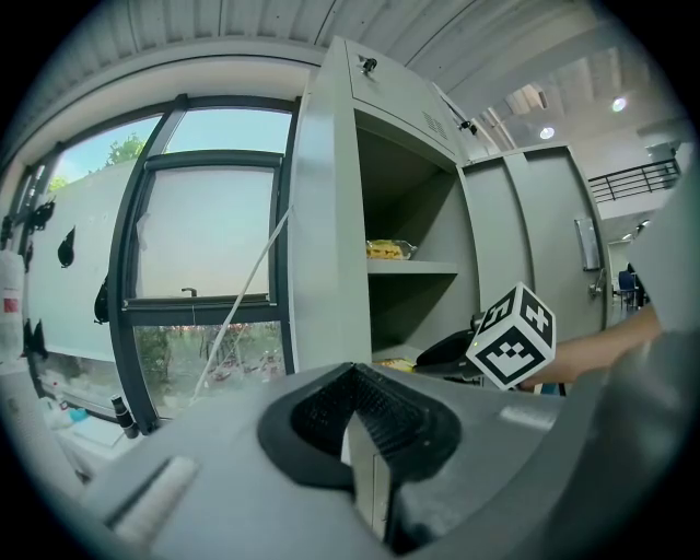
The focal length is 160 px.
The spot at (385,266) sits 9.0 inches from the camera.
The spot at (393,278) sits 20.0 inches from the camera.
In this image, the depth of the spot at (289,396) is roughly 2.5 inches.
The spot at (289,396) and the spot at (394,405) are 1.9 inches apart.
The spot at (337,140) and the spot at (482,349) sit about 10.4 inches from each other.
Of the two, the spot at (337,140) and the spot at (394,405), the farther is the spot at (337,140).
The range from the camera to the spot at (467,303) is 11.5 inches.
